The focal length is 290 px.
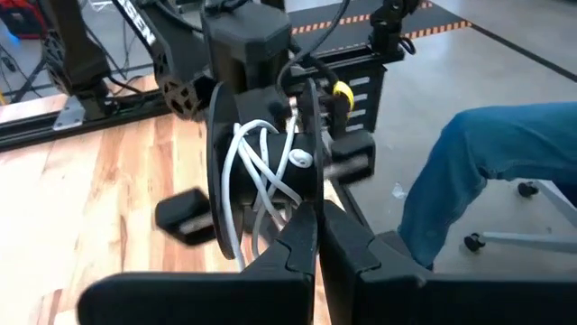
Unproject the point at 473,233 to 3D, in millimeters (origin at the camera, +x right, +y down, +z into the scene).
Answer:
(688, 256, 1088)

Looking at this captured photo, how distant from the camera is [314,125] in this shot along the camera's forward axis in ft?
0.376

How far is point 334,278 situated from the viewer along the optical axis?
7.6 centimetres

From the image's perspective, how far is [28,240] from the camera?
1.319ft

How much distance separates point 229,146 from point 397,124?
1595mm

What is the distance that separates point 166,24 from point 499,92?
1.969 meters

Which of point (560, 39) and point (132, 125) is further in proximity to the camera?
point (560, 39)

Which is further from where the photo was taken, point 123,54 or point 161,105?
point 123,54

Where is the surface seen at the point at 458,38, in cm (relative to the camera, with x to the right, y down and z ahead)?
(127.1, -96.2, 219.4)

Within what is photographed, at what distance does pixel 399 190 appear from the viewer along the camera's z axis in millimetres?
1284

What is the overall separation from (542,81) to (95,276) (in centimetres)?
230.2

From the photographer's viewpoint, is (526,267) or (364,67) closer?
(364,67)

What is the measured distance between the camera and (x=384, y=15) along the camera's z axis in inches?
23.26

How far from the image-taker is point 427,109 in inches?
64.87

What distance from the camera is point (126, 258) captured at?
1.220ft

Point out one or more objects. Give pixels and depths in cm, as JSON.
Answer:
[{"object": "spool", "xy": [245, 188], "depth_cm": 12.3}]

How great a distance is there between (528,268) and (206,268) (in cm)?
117.7

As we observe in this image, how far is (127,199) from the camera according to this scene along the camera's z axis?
0.440 m
